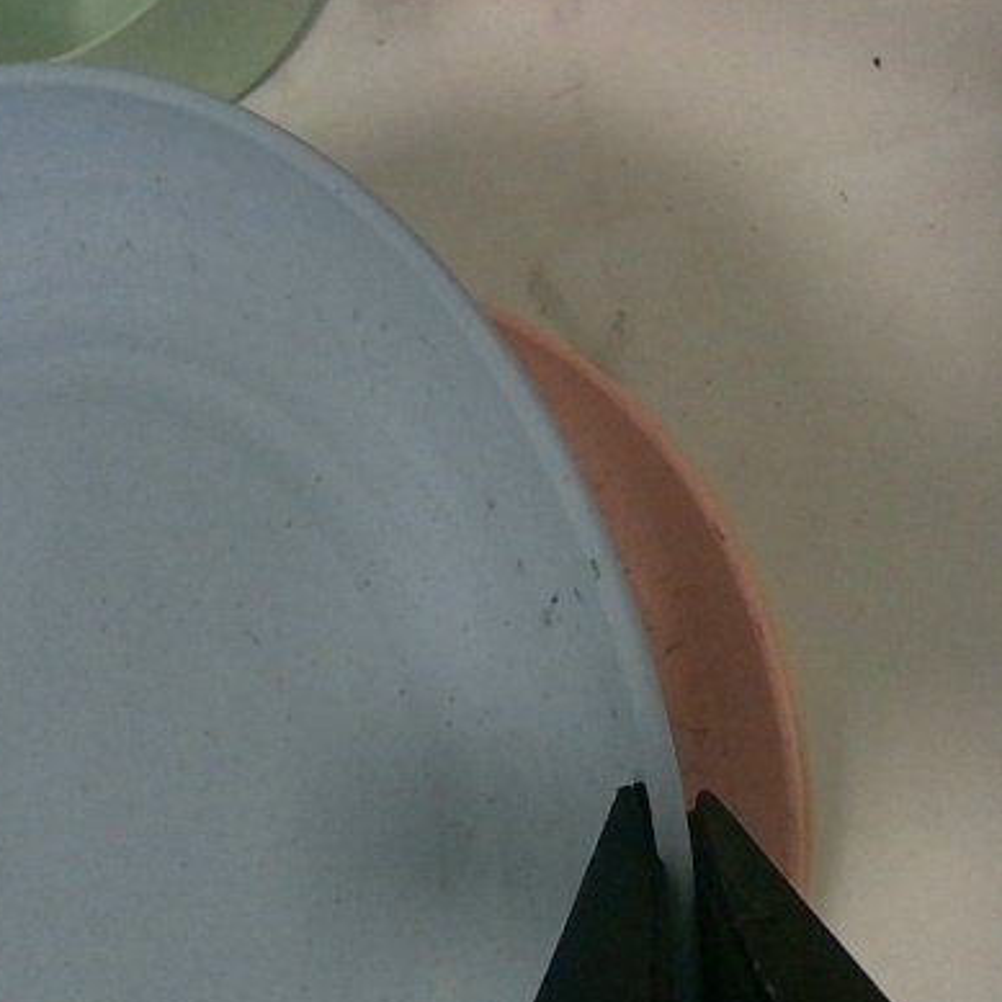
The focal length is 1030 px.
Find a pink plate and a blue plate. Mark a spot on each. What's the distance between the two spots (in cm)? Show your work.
Pink plate: at (707, 622), depth ≈ 19.2 cm
Blue plate: at (104, 668), depth ≈ 14.4 cm
Gap in the image plane ≈ 9.3 cm
Depth gap = 19.2 − 14.4 = 4.8 cm
Total distance = √(gap in the image plane² + depth gap²) = √(9.3² + 4.8²) = 10.5 cm
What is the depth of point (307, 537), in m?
0.135
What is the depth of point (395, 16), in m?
0.288
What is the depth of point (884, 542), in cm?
20.4
